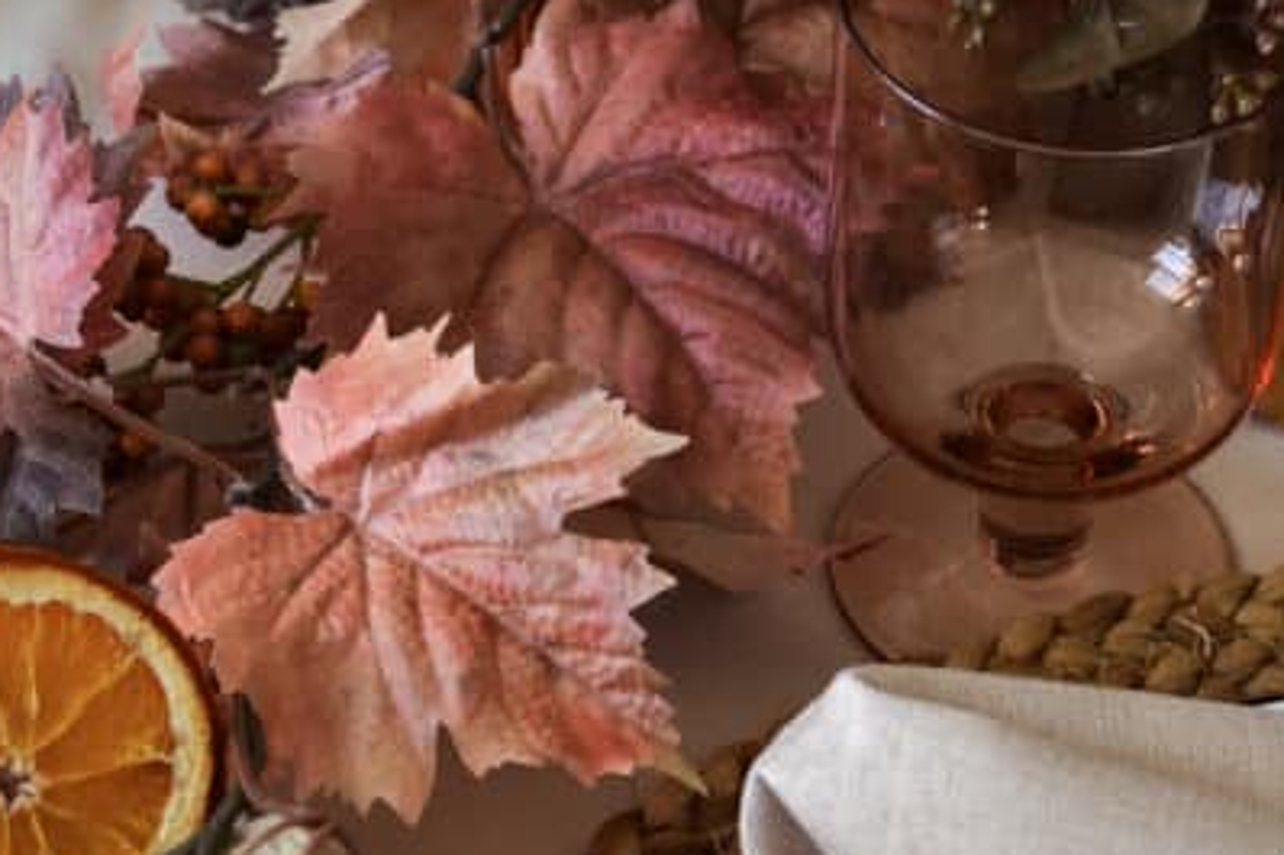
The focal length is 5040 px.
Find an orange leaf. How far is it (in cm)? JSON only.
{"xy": [437, 582], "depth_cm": 69.9}
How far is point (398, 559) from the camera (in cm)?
70.1
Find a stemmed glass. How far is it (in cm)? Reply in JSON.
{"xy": [1056, 224], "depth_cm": 73.6}
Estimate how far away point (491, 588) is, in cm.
69.8
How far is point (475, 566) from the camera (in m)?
0.699
